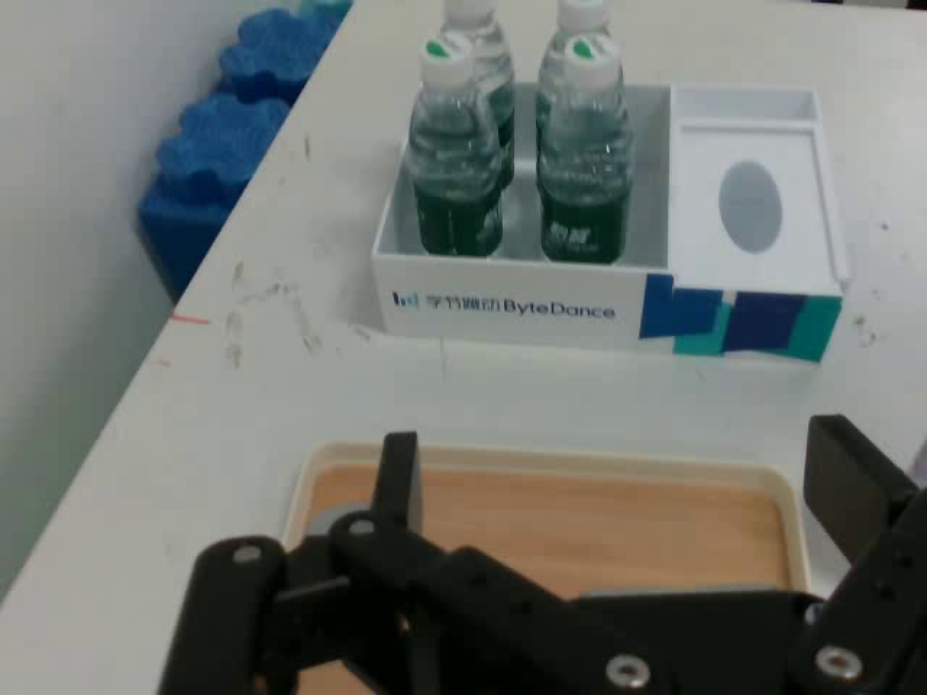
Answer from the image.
Query: How wide should I open the fingers to get around the white Cestbon cap at (594,57) (mm)?
Result: ~31 mm
Query: the depth at the white Cestbon cap at (594,57) (mm)?
Result: ~497 mm
